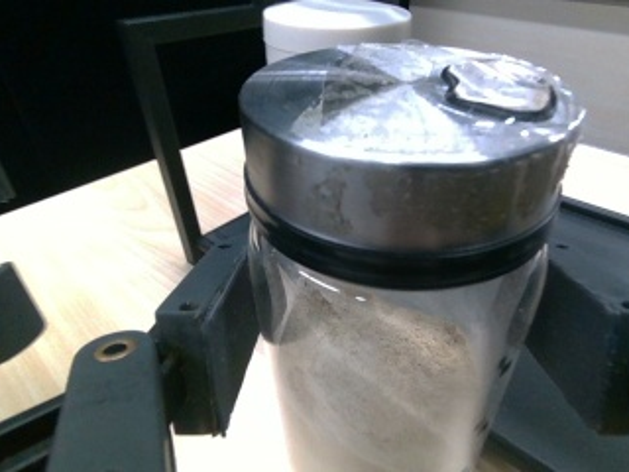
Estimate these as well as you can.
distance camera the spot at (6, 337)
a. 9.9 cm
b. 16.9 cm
a. 9.9 cm
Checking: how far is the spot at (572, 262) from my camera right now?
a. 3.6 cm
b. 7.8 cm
b. 7.8 cm
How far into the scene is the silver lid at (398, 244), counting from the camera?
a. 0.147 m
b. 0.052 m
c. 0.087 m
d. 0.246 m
b. 0.052 m
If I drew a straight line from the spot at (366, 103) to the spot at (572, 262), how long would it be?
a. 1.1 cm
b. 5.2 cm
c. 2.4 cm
b. 5.2 cm
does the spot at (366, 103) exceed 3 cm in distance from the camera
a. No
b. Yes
b. Yes
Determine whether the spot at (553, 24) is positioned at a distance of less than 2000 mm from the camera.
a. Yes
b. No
a. Yes
